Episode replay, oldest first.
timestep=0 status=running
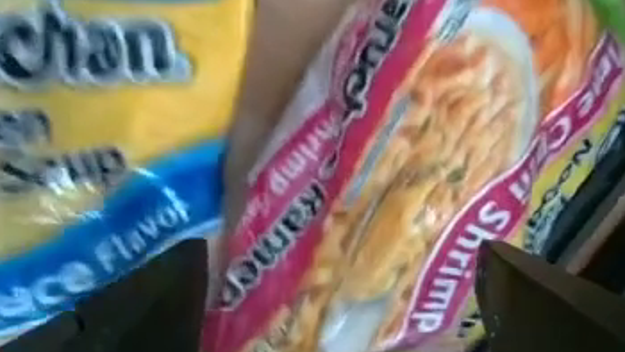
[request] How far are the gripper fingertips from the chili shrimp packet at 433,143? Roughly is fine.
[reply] around 4 cm
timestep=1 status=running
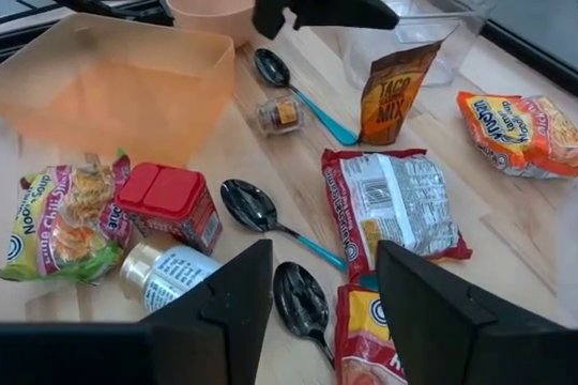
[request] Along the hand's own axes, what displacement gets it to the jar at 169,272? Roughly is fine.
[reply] 10 cm left, 9 cm down, 13 cm forward
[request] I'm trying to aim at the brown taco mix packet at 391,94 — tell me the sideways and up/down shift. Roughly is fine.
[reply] 9 cm right, 3 cm up
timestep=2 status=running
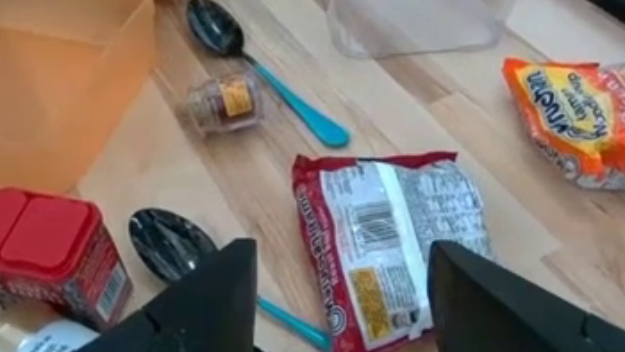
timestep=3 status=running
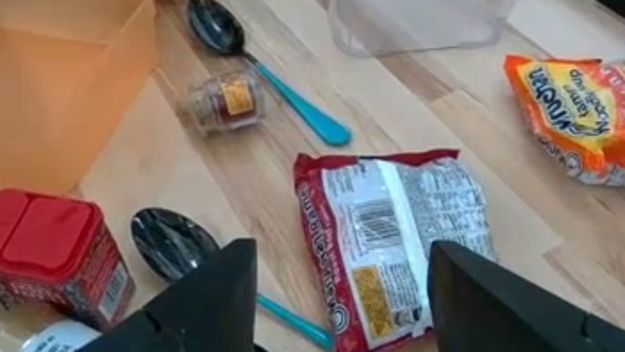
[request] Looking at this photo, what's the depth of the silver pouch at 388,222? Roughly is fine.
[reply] around 34 cm
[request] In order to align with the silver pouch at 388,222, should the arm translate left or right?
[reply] right
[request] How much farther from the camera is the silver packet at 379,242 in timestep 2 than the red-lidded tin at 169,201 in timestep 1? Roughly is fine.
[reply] 6 cm
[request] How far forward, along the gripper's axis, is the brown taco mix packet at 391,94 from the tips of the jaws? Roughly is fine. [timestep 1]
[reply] around 27 cm
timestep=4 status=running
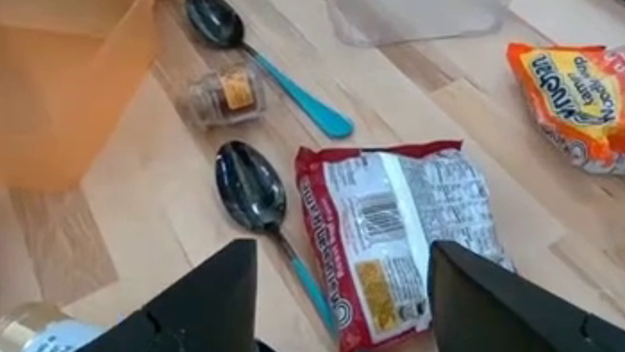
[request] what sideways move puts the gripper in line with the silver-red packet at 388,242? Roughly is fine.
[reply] 5 cm right
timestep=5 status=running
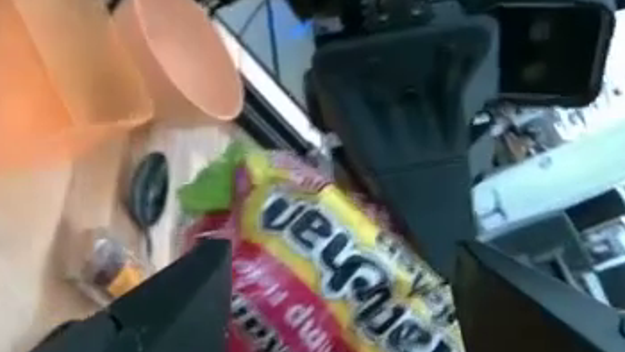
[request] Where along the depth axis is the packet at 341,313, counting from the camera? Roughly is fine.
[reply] around 14 cm
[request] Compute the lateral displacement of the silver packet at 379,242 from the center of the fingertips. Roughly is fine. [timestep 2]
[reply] 4 cm right
